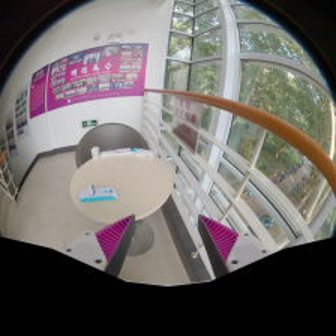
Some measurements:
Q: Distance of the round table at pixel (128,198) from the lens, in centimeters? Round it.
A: Approximately 56 cm.
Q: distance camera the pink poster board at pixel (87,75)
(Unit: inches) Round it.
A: Approximately 64 in.
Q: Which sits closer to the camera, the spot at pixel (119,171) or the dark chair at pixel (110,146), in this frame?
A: The spot at pixel (119,171).
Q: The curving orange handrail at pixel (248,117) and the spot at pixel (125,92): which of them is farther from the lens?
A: The spot at pixel (125,92).
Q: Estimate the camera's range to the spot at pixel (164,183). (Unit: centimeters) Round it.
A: Approximately 67 cm.
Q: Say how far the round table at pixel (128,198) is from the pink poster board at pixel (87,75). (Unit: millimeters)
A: Approximately 2538 mm.
